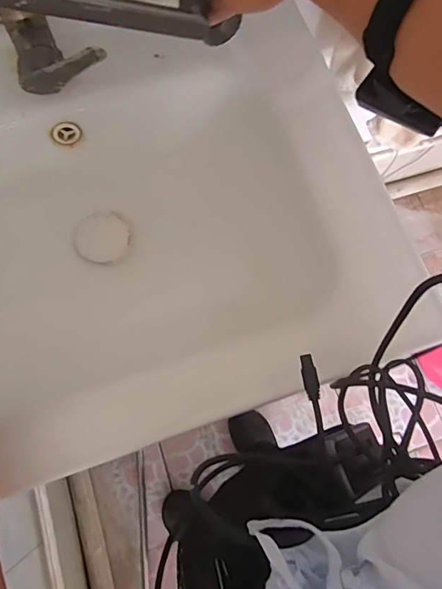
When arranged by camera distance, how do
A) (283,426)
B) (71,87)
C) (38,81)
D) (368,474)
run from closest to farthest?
1. (368,474)
2. (38,81)
3. (71,87)
4. (283,426)

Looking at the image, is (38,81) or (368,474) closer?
(368,474)

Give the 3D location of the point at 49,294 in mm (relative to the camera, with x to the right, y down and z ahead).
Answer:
(-202, -1, 524)

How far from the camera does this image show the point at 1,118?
0.478m

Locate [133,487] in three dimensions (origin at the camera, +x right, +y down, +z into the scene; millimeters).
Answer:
(-216, 474, 1140)

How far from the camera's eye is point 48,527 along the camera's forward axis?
85.5cm

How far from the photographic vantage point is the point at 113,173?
1.773ft

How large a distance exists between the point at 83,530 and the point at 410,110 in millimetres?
1123

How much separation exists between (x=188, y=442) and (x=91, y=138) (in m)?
0.888

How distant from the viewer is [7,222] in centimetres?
49.8

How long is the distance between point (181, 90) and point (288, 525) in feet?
1.470

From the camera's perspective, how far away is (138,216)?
55.7 centimetres

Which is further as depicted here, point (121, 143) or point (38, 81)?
point (121, 143)

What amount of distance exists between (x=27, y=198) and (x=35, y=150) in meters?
0.056

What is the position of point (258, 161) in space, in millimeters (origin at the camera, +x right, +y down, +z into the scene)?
(45, -159, 525)

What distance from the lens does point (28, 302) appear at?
0.510 meters

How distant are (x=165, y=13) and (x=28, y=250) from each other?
296 mm

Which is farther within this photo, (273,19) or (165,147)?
(165,147)

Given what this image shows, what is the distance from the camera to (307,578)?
0.885 feet

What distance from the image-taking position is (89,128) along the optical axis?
0.514m

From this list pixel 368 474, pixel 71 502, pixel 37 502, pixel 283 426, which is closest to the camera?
pixel 368 474

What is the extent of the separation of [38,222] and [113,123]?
0.481 ft

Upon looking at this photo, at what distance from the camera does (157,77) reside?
501 mm
